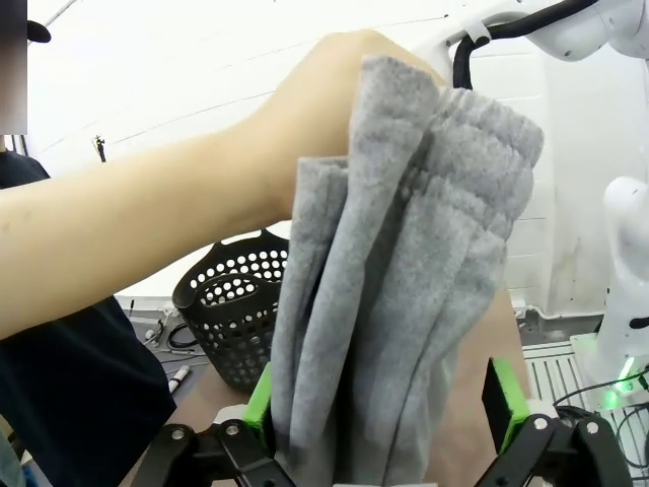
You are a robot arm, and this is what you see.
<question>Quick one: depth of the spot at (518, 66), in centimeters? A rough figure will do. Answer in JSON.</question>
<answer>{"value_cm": 136}</answer>
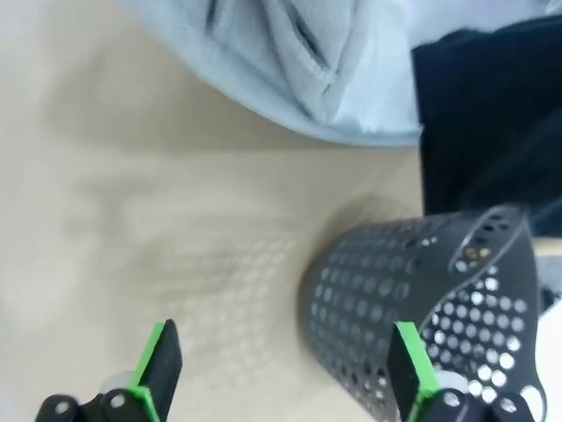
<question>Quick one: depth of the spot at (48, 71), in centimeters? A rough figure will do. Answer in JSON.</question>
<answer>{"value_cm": 30}</answer>
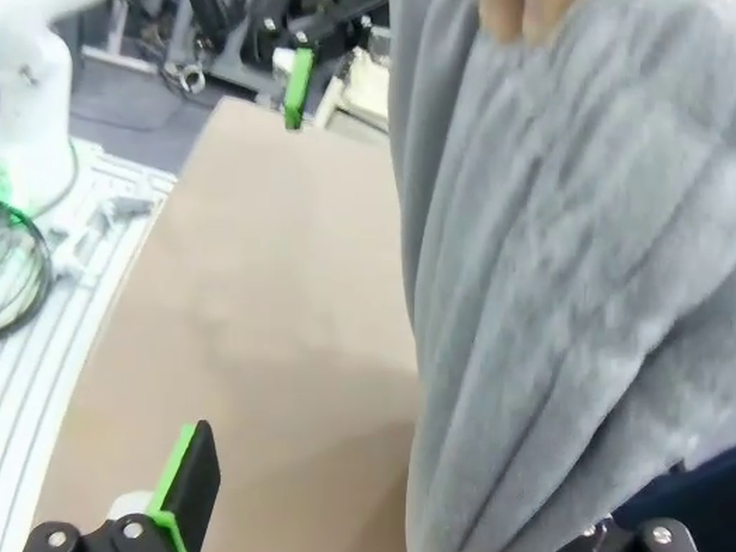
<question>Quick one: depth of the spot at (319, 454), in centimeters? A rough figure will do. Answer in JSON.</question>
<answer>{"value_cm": 48}</answer>
